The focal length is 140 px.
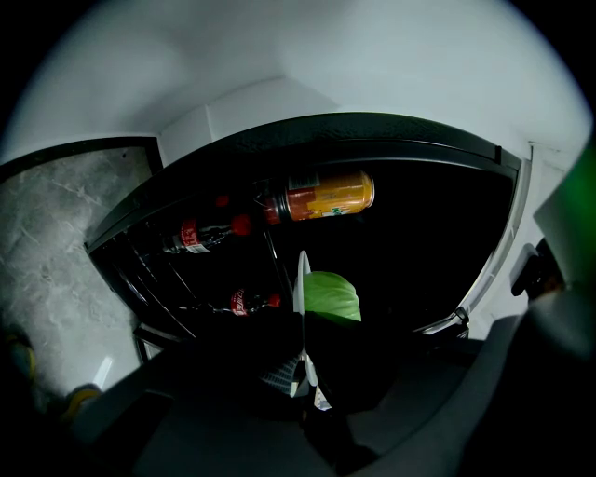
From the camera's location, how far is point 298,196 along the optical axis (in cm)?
14.4

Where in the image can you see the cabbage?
[332, 296]

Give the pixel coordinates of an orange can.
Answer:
(331, 197)

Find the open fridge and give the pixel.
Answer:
(419,241)

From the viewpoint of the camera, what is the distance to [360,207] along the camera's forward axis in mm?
151

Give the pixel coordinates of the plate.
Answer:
(301, 279)
